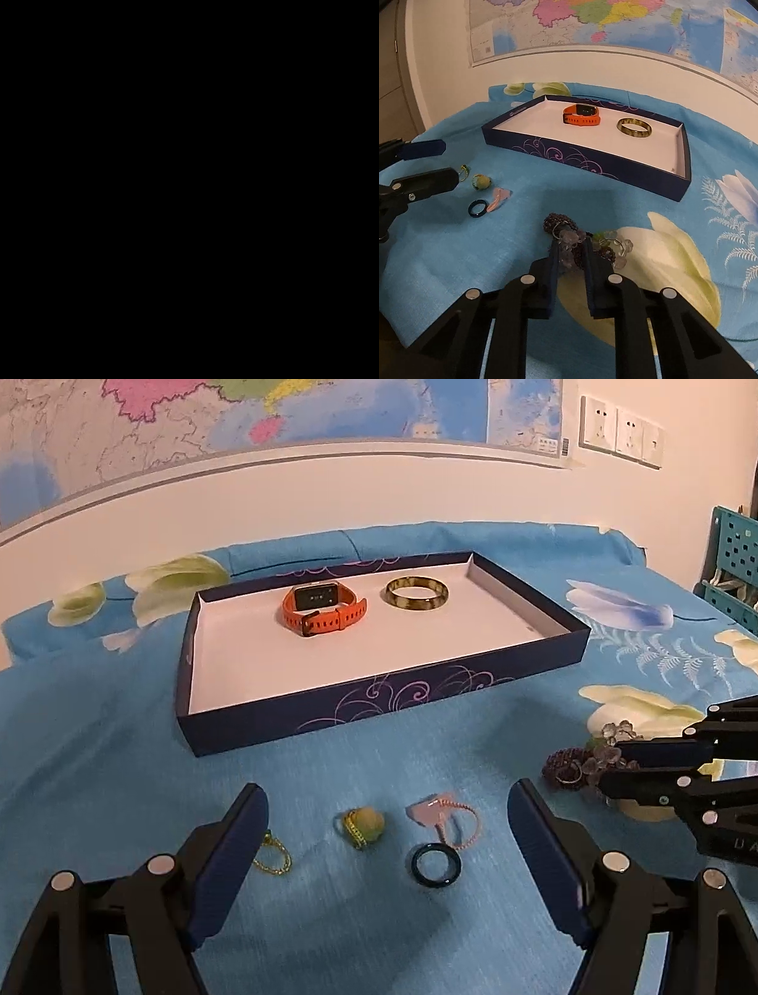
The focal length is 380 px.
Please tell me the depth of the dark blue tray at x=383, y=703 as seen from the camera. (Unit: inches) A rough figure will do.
The depth is 9 inches.
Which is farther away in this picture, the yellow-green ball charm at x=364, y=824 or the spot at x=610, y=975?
The yellow-green ball charm at x=364, y=824, it's more distant.
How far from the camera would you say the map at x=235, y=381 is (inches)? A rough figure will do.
11 inches from the camera.
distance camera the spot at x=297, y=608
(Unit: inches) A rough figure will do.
Its depth is about 13 inches.
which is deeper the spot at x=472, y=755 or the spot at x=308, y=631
The spot at x=308, y=631 is further.
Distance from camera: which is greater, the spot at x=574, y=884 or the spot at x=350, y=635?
The spot at x=350, y=635 is more distant.
